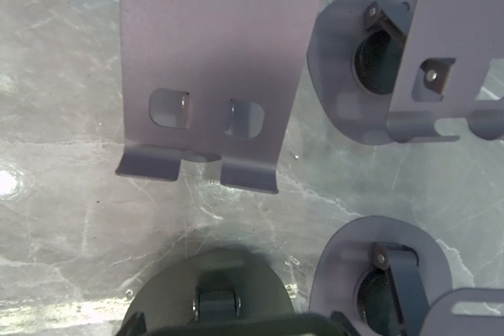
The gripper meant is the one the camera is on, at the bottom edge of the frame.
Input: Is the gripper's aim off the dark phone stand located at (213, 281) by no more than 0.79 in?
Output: no
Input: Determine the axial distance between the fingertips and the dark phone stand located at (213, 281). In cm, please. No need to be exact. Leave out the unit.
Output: 5
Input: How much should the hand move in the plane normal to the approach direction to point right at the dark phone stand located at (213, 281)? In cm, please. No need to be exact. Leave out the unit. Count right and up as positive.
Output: [-1, -3]
